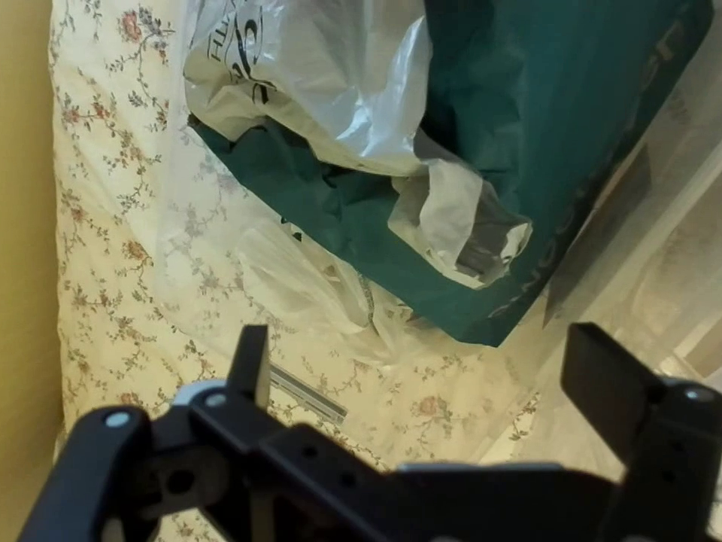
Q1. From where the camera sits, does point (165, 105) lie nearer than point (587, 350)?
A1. no

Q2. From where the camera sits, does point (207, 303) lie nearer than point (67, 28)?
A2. no

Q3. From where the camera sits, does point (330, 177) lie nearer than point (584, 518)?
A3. no

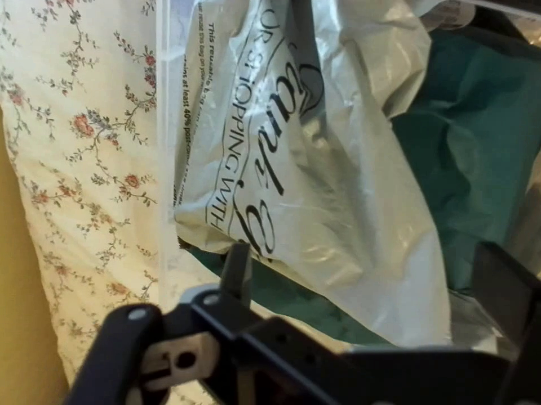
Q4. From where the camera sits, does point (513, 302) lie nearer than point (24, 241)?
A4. yes

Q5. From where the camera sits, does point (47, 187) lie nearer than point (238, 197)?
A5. no

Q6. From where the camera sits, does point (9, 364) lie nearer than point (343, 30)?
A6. no

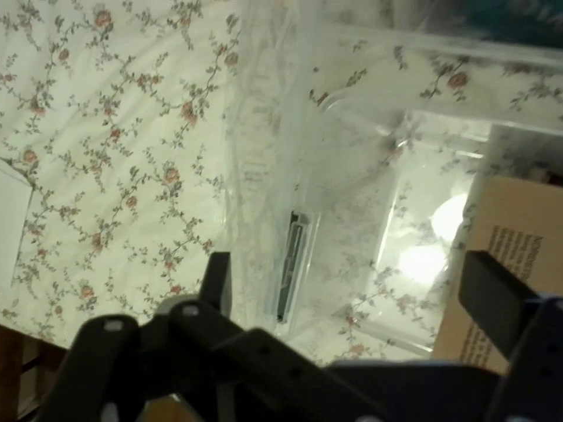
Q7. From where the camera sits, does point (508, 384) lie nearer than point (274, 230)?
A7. yes

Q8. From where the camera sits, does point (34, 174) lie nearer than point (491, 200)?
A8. no

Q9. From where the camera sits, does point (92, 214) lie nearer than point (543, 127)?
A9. no

